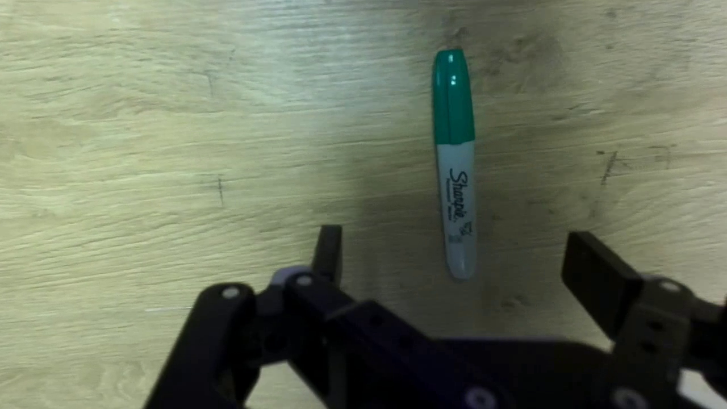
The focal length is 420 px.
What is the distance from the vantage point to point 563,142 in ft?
0.861

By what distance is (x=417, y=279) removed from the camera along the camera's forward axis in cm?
28.5

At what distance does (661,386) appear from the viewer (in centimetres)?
7.2

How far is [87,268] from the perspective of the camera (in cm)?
27.8

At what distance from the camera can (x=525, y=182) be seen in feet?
0.883

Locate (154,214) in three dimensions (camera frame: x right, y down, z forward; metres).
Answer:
(-0.136, 0.006, 0.268)

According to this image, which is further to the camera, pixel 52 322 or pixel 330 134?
pixel 52 322

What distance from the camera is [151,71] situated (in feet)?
0.801

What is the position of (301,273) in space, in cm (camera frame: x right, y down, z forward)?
(-1.8, 1.9, 11.6)

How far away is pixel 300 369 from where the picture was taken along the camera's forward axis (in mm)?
115

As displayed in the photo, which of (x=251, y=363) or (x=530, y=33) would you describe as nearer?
(x=251, y=363)

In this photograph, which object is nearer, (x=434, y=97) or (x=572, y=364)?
(x=572, y=364)

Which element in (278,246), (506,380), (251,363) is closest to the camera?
(506,380)

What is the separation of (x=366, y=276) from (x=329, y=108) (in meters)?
0.114

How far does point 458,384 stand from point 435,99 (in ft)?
0.645

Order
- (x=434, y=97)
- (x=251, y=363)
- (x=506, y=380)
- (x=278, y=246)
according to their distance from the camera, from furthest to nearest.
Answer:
(x=278, y=246) > (x=434, y=97) > (x=251, y=363) > (x=506, y=380)

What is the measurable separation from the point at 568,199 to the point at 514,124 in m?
0.064

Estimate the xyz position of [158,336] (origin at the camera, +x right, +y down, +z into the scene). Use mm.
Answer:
(-145, 92, 292)

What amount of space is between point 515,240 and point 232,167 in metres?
0.191

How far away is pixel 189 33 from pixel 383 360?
229mm

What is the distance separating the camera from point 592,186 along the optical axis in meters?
0.271

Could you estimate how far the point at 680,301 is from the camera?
10.8 centimetres

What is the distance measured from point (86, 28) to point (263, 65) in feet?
0.331
